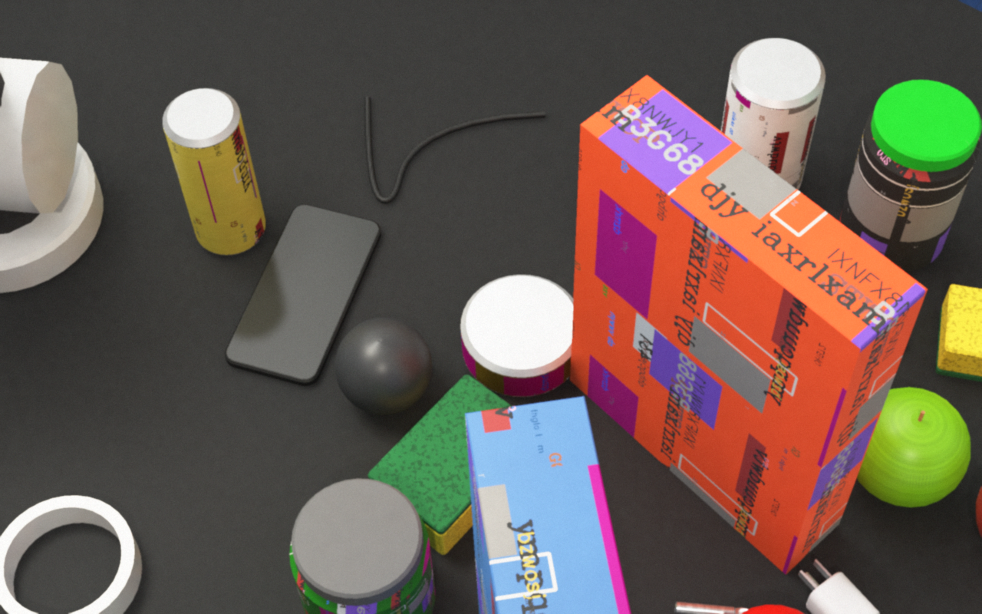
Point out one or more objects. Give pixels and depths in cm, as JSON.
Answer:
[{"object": "box", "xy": [729, 321], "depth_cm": 87.9}]

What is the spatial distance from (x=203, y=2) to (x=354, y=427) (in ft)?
1.418

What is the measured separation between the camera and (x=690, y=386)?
3.173ft

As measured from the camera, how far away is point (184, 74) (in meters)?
1.275

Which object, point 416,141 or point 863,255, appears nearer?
point 863,255

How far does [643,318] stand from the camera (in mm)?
961

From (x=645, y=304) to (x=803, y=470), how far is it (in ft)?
0.443

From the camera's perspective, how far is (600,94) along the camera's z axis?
125.4 centimetres

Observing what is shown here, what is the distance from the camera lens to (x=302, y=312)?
1136mm

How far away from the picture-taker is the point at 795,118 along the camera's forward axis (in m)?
1.100

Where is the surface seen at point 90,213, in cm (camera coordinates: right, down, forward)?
(-29.6, -6.9, 116.8)

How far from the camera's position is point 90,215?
3.832 feet

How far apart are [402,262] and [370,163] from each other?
94mm

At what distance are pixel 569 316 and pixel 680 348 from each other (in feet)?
0.536

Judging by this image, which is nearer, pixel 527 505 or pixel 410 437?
pixel 527 505

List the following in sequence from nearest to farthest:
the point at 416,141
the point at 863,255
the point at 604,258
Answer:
the point at 863,255 → the point at 604,258 → the point at 416,141

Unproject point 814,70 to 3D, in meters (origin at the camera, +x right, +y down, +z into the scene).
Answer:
(0.226, -0.165, 1.102)

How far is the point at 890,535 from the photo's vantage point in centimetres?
104.0
